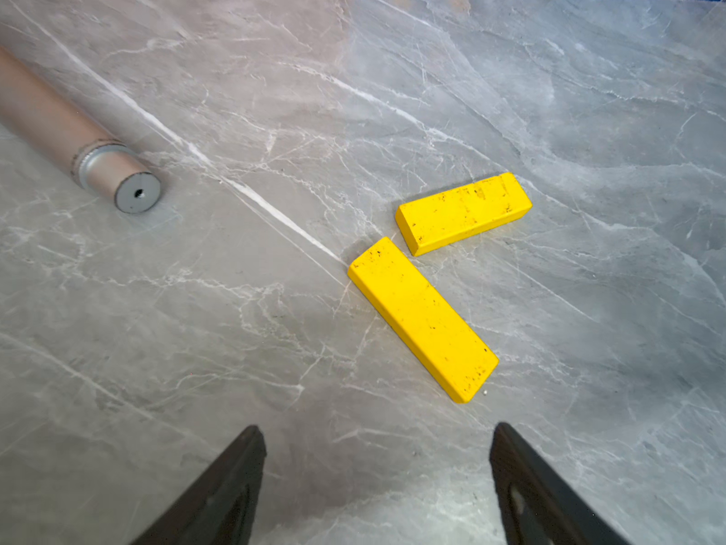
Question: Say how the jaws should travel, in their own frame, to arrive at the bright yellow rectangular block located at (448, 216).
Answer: 4.3 cm to the right / 2.7 cm up / 12.3 cm forward

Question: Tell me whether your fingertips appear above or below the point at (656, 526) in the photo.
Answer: Above

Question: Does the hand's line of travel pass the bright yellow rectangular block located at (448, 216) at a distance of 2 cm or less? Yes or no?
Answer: No

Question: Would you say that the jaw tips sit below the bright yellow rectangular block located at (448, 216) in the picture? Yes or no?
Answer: Yes

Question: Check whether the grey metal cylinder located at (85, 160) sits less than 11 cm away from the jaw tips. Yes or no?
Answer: No

